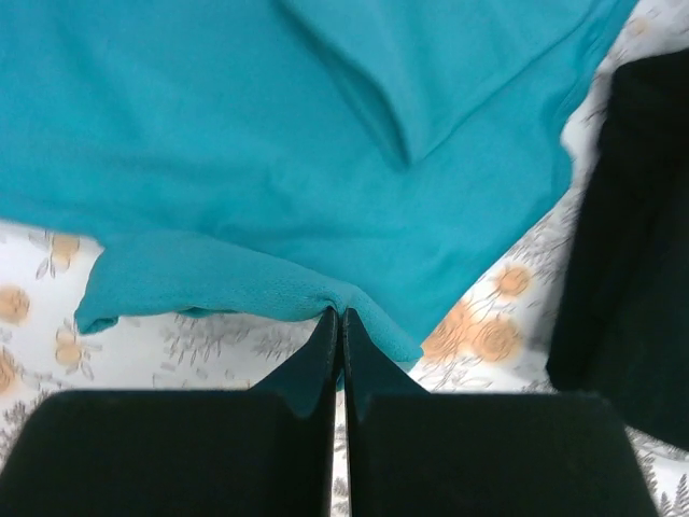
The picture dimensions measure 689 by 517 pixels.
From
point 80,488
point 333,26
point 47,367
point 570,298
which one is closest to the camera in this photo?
point 80,488

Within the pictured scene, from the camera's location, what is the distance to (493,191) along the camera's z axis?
0.25 m

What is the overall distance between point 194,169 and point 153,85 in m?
0.04

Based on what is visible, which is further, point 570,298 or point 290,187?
point 570,298

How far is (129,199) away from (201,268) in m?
0.07

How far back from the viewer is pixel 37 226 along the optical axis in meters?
0.21

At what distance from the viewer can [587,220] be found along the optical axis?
9.97 inches

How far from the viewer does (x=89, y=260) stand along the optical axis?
0.22 m

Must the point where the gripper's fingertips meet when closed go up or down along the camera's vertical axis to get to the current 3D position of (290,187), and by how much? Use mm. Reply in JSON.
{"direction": "up", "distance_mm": 59}

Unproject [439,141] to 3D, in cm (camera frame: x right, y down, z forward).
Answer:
(5.3, -6.8, 23.6)

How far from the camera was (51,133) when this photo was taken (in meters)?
0.20

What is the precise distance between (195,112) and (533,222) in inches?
7.88

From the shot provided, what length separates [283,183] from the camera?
8.87 inches

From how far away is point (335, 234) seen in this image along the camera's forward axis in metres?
0.24

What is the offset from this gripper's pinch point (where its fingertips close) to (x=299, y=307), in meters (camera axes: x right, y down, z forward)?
(-0.016, -0.002, 0.015)

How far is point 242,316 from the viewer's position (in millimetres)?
240

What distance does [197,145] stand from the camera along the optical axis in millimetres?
214

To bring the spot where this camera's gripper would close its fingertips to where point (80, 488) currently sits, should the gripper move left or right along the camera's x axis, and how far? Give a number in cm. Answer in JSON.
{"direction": "left", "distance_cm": 1.7}

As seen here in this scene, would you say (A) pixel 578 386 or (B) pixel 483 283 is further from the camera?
(B) pixel 483 283

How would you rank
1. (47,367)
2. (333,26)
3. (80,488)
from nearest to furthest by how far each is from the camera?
(80,488), (333,26), (47,367)

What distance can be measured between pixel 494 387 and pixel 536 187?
129 millimetres

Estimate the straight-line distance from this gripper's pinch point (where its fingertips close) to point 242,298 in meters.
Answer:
0.04

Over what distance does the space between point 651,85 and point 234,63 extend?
8.86 inches

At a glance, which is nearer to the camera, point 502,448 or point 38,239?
point 502,448

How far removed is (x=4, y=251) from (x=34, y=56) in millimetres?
97

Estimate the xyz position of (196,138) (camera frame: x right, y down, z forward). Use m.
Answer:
(-0.075, -0.063, 0.214)

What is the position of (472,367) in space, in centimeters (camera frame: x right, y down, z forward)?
(8.1, 6.7, 27.0)
